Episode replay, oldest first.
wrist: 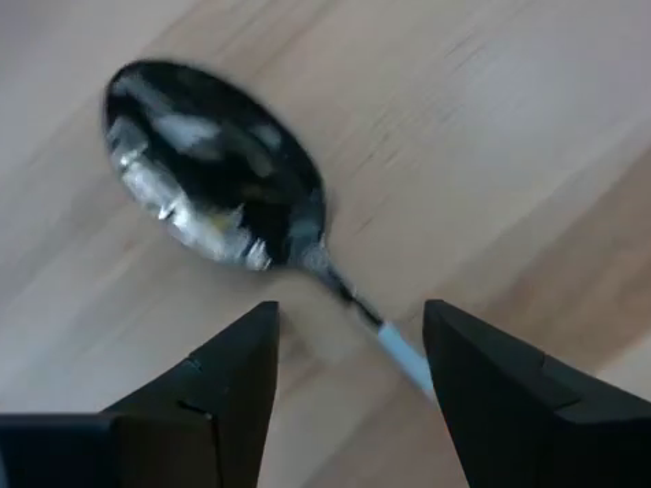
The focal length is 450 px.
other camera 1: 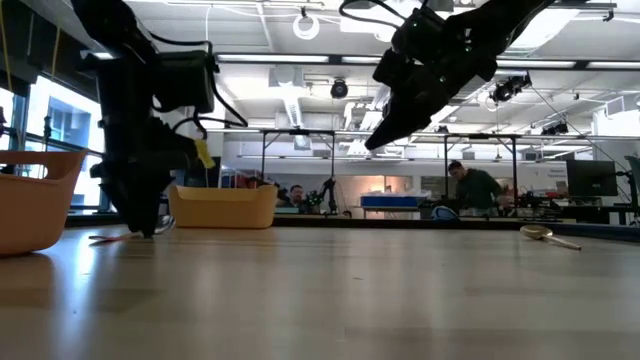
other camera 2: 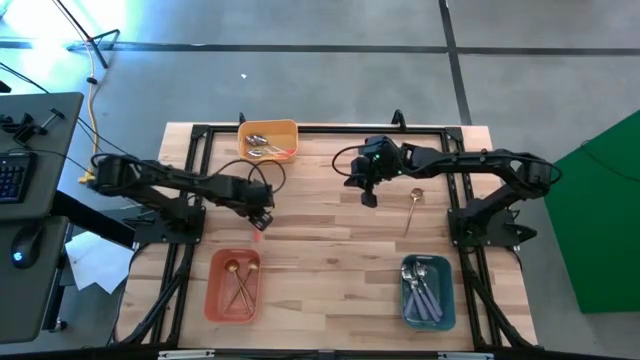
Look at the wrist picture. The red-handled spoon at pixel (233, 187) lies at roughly 9.6 cm from the camera.
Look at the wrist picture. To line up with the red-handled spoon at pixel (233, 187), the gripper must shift left.
